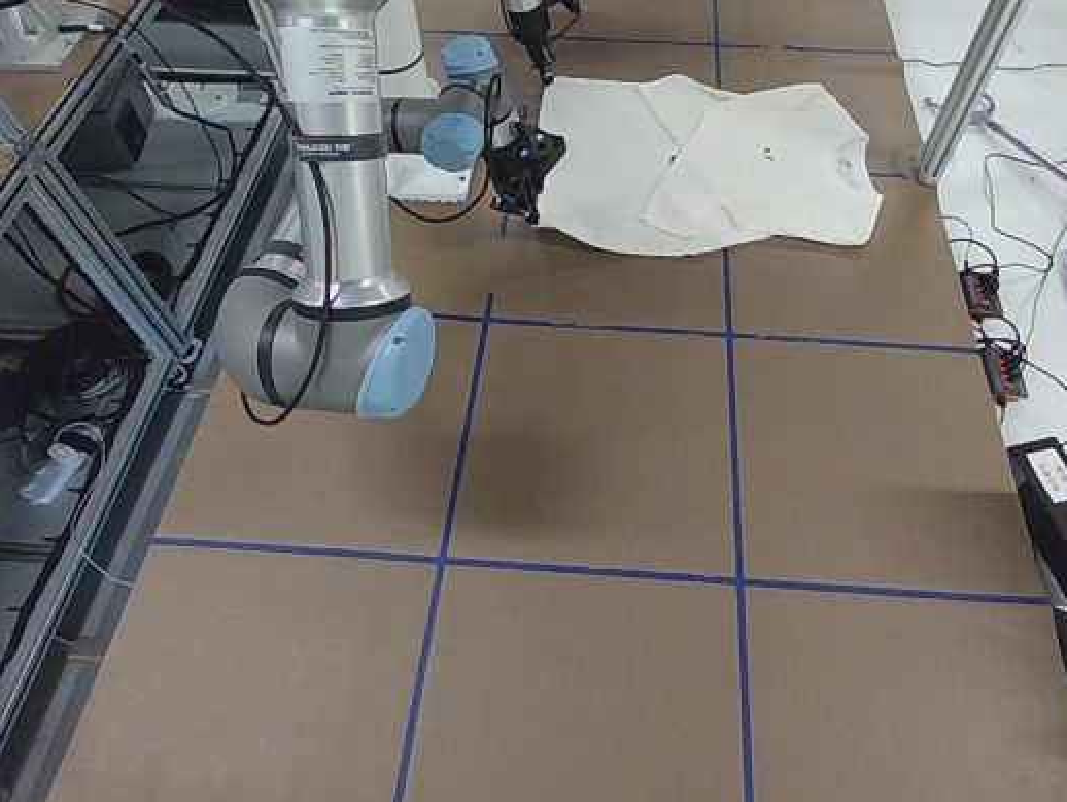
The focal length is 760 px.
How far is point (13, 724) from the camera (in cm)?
160.4
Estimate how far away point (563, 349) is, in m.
1.22
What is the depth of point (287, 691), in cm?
92.9
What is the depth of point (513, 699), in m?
0.93
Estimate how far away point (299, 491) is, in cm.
108.1
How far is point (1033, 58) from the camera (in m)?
1.85
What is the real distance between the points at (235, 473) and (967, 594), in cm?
101.6
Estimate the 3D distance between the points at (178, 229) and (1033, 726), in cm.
244.2
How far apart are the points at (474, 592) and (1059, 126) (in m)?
1.62
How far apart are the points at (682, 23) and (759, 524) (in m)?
1.21
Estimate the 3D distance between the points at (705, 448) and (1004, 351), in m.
0.58
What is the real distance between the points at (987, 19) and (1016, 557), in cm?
80.6
